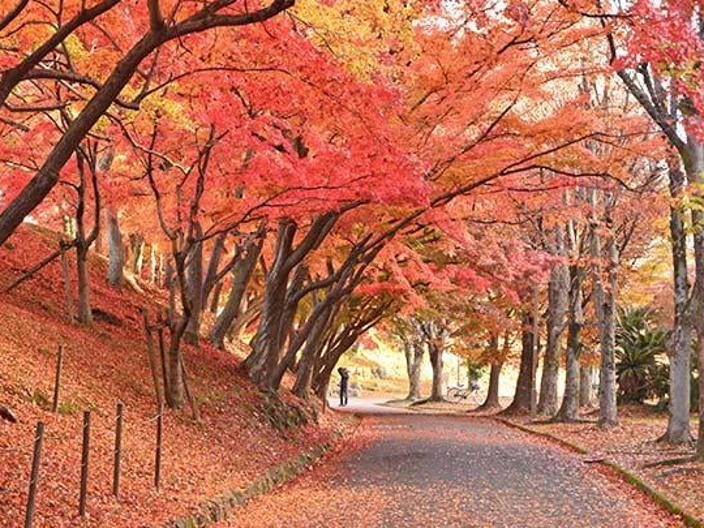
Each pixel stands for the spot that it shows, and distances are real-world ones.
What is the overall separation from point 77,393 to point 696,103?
32.2 ft

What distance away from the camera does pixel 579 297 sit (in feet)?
101

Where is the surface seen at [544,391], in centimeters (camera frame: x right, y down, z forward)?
(665, 443, 3549)

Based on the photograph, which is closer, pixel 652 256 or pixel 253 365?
pixel 253 365

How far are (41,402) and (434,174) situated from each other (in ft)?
29.4

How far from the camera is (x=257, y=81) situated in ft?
44.4

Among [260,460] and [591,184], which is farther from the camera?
[591,184]

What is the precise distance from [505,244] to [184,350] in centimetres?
1237

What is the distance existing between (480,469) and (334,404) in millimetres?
34650

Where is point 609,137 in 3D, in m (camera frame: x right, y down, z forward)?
(5.16, -2.54, 20.69)

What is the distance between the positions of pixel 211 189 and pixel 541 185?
716cm

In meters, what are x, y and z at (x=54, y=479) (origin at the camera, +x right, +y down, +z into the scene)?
(-3.05, 2.20, 10.29)

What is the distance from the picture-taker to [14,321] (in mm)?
17877

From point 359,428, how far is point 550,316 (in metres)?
7.30

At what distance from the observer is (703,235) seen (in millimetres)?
16810

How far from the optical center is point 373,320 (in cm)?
3767

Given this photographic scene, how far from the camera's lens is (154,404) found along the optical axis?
57.4 feet

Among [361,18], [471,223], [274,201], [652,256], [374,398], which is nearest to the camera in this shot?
[361,18]

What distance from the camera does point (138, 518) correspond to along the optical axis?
34.0 feet

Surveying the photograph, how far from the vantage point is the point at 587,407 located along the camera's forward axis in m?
40.0

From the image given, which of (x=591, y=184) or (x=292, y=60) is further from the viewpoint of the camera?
(x=591, y=184)

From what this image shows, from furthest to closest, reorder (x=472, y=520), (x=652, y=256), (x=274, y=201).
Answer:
(x=652, y=256)
(x=274, y=201)
(x=472, y=520)

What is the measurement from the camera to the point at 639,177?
30.4 meters
